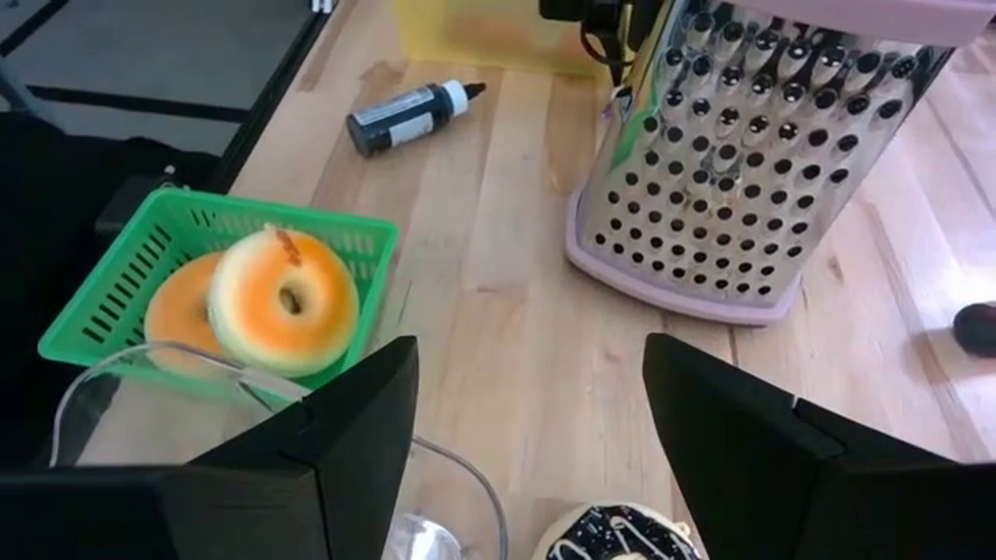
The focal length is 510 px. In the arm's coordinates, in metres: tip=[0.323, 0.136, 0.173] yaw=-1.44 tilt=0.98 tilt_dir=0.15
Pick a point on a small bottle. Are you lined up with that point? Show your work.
Small bottle: at (416, 114)
Going straight down, the gripper lands at: (528, 521)
Error right in the image ≈ -0.077 m
Error up in the image ≈ 0.282 m
Image right, in the arm's axes = (cos(yaw), sin(yaw)) = (cos(-1.44), sin(-1.44)) = (0.130, -0.991)
Image up, in the arm's axes = (-sin(yaw), cos(yaw)) = (0.991, 0.130)
Move = error right × image right + error up × image up = -0.077 × (0.130, -0.991) + 0.282 × (0.991, 0.130) = (0.269, 0.113) m
New position = tip + move = (0.323, 0.136) + (0.269, 0.113) = (0.592, 0.249) m
Length of the move = √(0.269² + 0.113²) = 0.292 m
Lined up (within 0.02 m)? 0.292 ≥ 0.02, so no
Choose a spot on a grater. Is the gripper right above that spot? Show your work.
Grater: at (775, 87)
Going straight down, the gripper lands at: (528, 521)
Error right in the image ≈ 0.100 m
Error up in the image ≈ 0.129 m
Image right, in the arm's axes = (cos(yaw), sin(yaw)) = (cos(-1.44), sin(-1.44)) = (0.130, -0.991)
Image up, in the arm's axes = (-sin(yaw), cos(yaw)) = (0.991, 0.130)
Move = error right × image right + error up × image up = 0.100 × (0.130, -0.991) + 0.129 × (0.991, 0.130) = (0.141, -0.082) m
New position = tip + move = (0.323, 0.136) + (0.141, -0.082) = (0.464, 0.054) m
Length of the move = √(0.141² + (-0.082)²) = 0.163 m
Lined up (within 0.02 m)? 0.163 ≥ 0.02, so no
